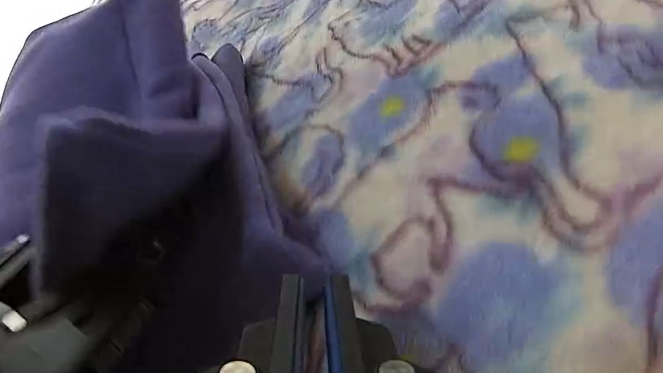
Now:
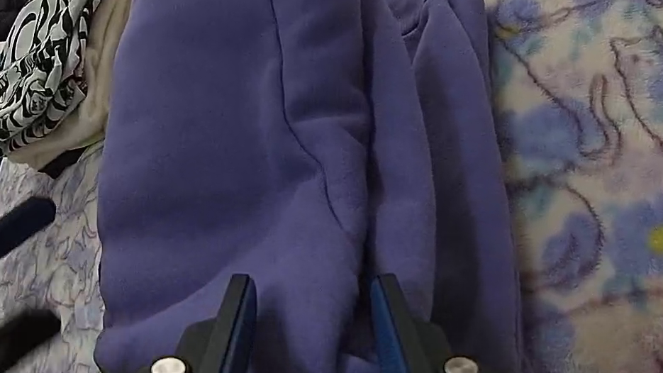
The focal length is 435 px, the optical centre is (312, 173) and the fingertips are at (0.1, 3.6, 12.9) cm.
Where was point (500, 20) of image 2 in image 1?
[253, 62]
